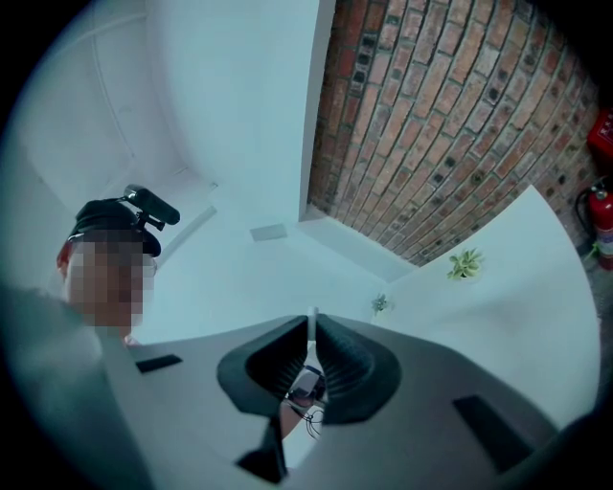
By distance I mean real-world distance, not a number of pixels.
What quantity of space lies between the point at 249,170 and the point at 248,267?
1.890 feet

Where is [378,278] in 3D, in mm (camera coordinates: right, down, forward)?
(378, 197, 758)

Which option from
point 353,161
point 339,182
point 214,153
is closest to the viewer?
point 353,161

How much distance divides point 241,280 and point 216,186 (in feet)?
2.897

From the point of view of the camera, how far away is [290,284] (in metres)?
0.824

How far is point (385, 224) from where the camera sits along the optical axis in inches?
27.84

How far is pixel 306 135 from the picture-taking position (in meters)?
0.465

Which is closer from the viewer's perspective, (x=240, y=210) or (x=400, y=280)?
(x=400, y=280)

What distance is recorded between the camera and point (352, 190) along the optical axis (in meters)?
0.676

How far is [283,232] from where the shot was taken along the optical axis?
0.931m

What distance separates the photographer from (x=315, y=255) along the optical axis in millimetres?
915

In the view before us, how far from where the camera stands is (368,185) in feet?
1.997

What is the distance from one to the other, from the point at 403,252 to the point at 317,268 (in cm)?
52.9

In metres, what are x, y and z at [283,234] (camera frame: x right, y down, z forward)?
(-0.184, -0.061, 0.958)

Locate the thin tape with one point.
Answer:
[313, 322]

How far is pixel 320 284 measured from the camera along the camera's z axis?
84.0cm

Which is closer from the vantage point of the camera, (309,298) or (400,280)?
(400,280)

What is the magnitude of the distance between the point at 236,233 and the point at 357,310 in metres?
0.948
